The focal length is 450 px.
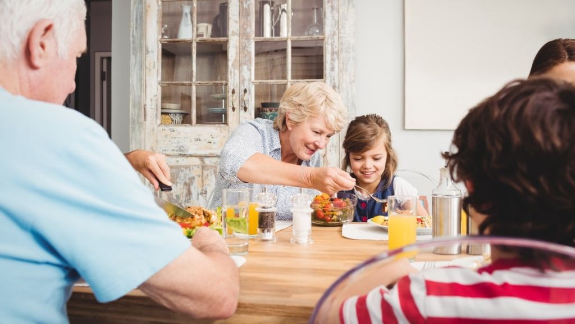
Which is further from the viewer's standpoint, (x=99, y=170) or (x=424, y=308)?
(x=99, y=170)

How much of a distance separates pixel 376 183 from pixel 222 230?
122 centimetres

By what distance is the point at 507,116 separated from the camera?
1.82 feet

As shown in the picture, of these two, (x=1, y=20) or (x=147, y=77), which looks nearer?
(x=1, y=20)

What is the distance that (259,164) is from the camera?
1921mm

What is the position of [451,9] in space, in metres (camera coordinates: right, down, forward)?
(1.17, -1.09, 3.21)

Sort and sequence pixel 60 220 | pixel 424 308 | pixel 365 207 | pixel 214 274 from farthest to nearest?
pixel 365 207 > pixel 214 274 > pixel 60 220 > pixel 424 308

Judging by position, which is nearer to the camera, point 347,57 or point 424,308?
point 424,308

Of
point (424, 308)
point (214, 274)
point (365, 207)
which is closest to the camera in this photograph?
point (424, 308)

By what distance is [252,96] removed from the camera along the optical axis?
3256mm

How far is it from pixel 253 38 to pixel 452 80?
1.47m

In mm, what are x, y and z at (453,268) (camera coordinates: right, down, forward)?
(156, 99, 419)

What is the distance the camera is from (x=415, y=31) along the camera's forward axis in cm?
325

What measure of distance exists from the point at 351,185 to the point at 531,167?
116 cm

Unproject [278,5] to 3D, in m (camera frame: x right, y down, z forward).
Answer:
(-0.06, -1.14, 3.27)

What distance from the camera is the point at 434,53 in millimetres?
3248

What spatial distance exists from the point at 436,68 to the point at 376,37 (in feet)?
1.60

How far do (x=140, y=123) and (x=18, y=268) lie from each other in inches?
111

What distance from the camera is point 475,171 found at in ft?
1.95

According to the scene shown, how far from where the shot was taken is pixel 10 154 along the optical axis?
632 mm

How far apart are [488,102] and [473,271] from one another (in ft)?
0.88

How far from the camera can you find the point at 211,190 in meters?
3.30

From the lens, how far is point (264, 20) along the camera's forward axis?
3.27 m
